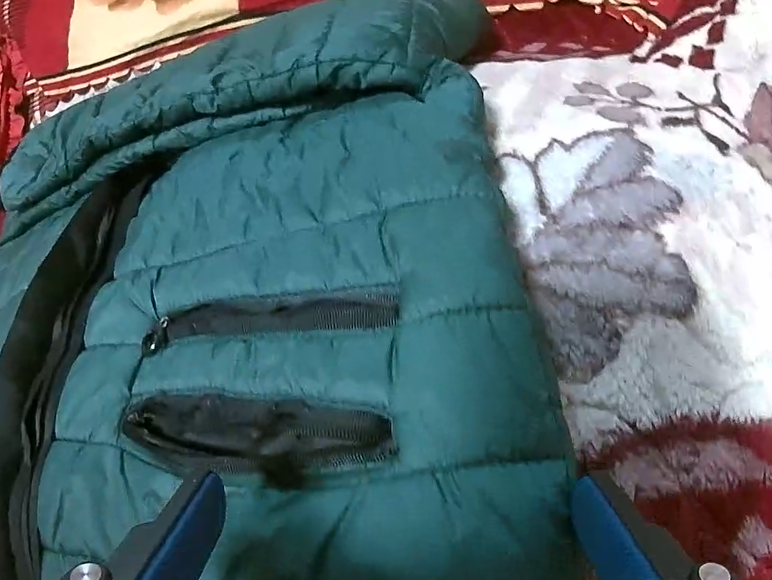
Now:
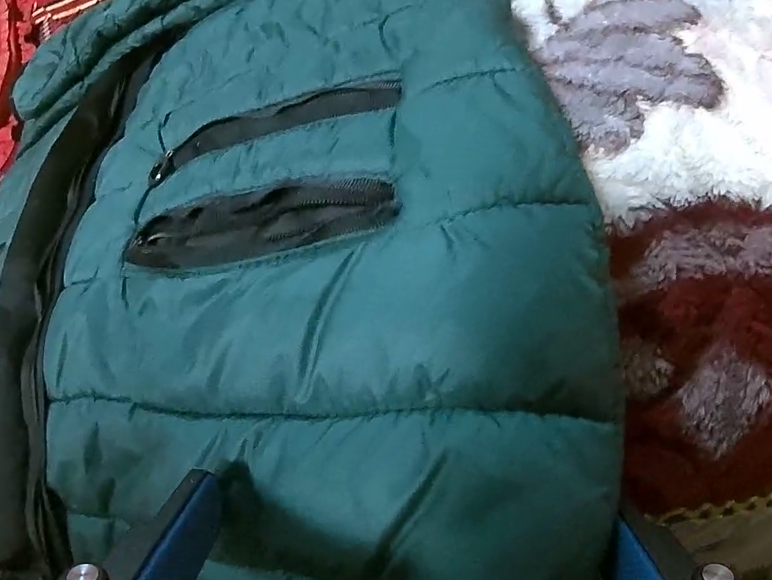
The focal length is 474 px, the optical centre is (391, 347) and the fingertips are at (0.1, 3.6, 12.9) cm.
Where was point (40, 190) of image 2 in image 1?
[27, 314]
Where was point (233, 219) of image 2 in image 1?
[233, 424]
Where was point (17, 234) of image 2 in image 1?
[4, 356]
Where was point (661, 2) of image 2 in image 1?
[646, 187]
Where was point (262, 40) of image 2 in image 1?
[259, 210]
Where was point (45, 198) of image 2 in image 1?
[32, 324]
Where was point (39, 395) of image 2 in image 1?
[32, 538]
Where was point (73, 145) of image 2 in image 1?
[61, 269]
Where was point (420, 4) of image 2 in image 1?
[420, 202]
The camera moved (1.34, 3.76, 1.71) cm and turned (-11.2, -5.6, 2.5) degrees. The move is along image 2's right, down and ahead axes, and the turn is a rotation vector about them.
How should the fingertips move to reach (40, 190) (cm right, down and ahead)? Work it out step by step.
In image 1: (27, 314)
Lens distortion: too large to triangulate
Depth by eye ≈ 20.3 cm
Right of the camera ≈ -20.0 cm
Down from the camera ≈ -8.9 cm
Offset = (right, down, depth) - fingertips = (-20.0, -8.9, 20.3) - (0.1, 3.6, 12.9) = (-20.1, -12.5, 7.4) cm
Between the fingers? no
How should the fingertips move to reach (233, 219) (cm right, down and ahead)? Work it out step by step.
In image 1: (233, 424)
Lens distortion: too large to triangulate
Depth by eye ≈ 13.8 cm
Right of the camera ≈ -4.9 cm
Down from the camera ≈ -4.0 cm
Offset = (right, down, depth) - fingertips = (-4.9, -4.0, 13.8) - (0.1, 3.6, 12.9) = (-5.0, -7.6, 0.9) cm
Between the fingers? no
